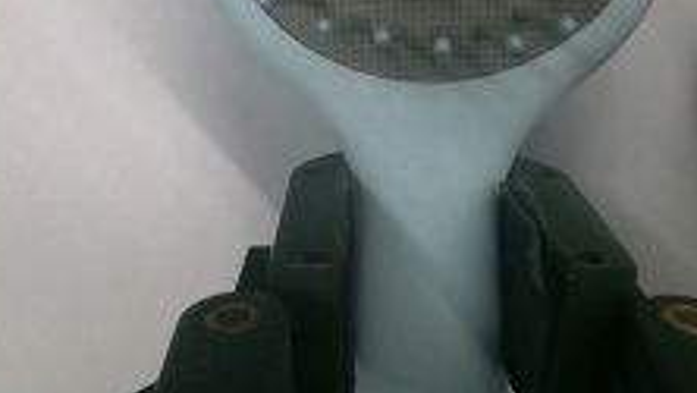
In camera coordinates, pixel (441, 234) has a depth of 8.9 cm.
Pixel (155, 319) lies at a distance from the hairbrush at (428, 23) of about 8.0 cm.
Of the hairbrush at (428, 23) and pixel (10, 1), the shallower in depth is the hairbrush at (428, 23).
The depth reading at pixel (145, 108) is 13.5 cm.
